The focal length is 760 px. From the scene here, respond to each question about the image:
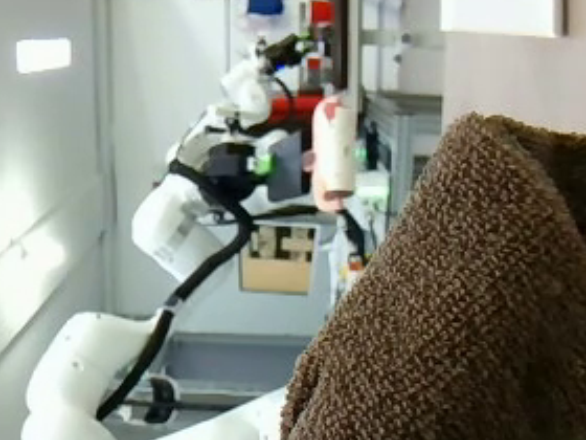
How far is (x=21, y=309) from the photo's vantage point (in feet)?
13.594

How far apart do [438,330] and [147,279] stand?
6.040 meters

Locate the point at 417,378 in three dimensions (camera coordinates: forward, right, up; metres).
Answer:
(0.112, 0.019, -0.023)

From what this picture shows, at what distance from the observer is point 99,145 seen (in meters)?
5.916

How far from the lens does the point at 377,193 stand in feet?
7.774

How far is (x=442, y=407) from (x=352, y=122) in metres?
0.795

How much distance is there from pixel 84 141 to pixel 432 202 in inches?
223.29

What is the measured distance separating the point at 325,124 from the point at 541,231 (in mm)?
794

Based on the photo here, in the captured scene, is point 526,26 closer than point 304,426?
No

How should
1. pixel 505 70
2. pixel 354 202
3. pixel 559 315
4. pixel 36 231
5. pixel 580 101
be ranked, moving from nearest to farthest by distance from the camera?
pixel 559 315, pixel 580 101, pixel 505 70, pixel 354 202, pixel 36 231

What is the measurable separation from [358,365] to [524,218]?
0.109 ft

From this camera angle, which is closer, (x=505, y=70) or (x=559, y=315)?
(x=559, y=315)

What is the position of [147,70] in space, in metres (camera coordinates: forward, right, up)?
(6.025, -1.147, 1.222)

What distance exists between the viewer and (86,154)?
18.429ft

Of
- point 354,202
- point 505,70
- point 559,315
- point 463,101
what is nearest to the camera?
point 559,315

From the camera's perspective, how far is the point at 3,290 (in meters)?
3.867

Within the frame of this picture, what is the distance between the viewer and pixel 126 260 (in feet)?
19.679

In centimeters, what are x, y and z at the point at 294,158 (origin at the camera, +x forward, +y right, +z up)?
(95.7, 0.3, 7.7)

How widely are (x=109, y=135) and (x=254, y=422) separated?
537.6 centimetres

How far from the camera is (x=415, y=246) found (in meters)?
0.117

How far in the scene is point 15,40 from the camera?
13.240 ft

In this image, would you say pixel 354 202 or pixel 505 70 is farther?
pixel 354 202

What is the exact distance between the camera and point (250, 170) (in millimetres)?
1046
